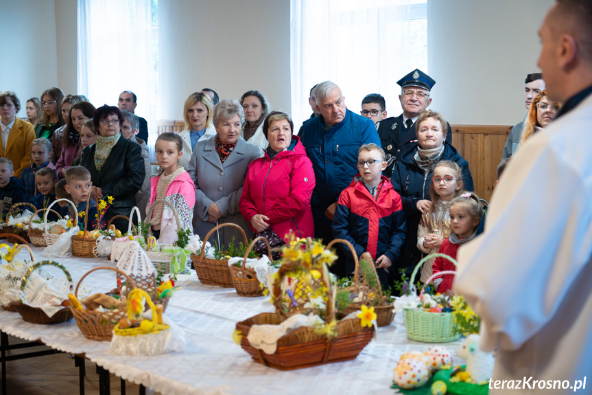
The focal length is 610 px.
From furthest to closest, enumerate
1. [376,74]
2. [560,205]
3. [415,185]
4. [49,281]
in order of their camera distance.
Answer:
[376,74], [415,185], [49,281], [560,205]

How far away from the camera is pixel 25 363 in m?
4.06

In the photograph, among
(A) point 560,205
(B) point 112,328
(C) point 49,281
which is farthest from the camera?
(C) point 49,281

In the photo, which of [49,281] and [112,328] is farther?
[49,281]

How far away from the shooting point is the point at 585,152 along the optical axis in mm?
1051

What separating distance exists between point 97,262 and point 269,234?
0.98m

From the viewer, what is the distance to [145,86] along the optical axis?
852 cm

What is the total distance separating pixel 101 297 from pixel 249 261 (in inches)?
29.0

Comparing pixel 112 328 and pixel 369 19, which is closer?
pixel 112 328

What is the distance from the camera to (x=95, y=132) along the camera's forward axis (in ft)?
16.4

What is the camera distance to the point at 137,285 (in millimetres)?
2332

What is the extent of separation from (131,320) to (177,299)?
598mm

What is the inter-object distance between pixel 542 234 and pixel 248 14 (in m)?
6.59

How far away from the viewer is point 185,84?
7.98m

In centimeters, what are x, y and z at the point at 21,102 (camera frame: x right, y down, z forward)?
(-454, -158, 1002)

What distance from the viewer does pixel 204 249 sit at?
2834 millimetres

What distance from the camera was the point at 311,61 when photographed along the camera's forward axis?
643cm

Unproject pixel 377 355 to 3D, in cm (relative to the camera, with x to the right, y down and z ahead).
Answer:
(26, 50, 191)

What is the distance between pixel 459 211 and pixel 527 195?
2.00m

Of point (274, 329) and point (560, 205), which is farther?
point (274, 329)

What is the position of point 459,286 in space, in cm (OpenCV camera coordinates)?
(30, 16, 111)

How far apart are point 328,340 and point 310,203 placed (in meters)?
2.18

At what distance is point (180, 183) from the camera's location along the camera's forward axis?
12.3 feet
